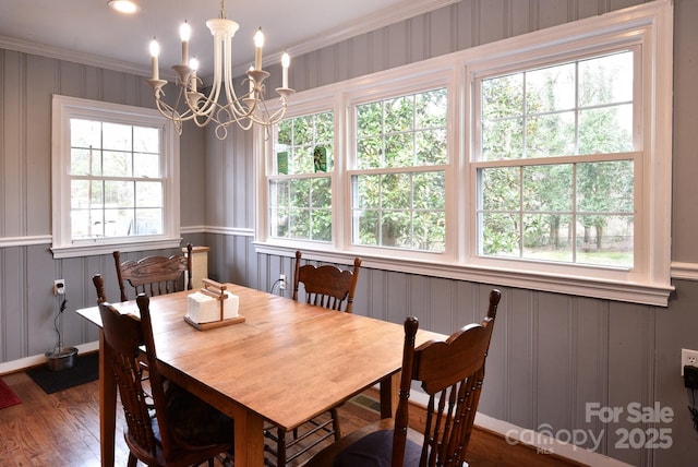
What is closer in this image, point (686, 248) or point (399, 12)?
point (686, 248)

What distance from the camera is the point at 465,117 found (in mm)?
2461

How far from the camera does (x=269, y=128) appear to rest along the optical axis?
12.1ft

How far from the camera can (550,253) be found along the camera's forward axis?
2.23 meters

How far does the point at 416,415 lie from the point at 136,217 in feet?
10.0

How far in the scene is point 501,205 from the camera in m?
2.40

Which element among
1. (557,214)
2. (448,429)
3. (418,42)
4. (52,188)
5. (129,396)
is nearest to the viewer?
(448,429)

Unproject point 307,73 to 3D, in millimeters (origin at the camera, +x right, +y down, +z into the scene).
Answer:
(-330, -1256, 3291)

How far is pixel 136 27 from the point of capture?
296 centimetres

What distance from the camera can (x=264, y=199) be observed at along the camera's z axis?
375cm

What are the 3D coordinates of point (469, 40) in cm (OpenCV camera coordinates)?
(69, -111, 240)

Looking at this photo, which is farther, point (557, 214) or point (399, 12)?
point (399, 12)

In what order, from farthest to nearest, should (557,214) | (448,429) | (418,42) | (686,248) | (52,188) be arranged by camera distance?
(52,188) → (418,42) → (557,214) → (686,248) → (448,429)

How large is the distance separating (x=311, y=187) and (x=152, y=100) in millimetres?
1871

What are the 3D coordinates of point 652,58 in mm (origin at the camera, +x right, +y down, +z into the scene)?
(1349, -777, 1858)

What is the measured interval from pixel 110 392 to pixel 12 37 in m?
2.86

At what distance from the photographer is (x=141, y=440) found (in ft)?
4.86

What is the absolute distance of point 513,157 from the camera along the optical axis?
2.34 m

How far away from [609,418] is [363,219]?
1846 millimetres

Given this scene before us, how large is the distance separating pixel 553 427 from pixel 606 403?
305 millimetres

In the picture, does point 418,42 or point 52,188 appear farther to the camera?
point 52,188

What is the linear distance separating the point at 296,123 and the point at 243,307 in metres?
1.85

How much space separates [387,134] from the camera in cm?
289
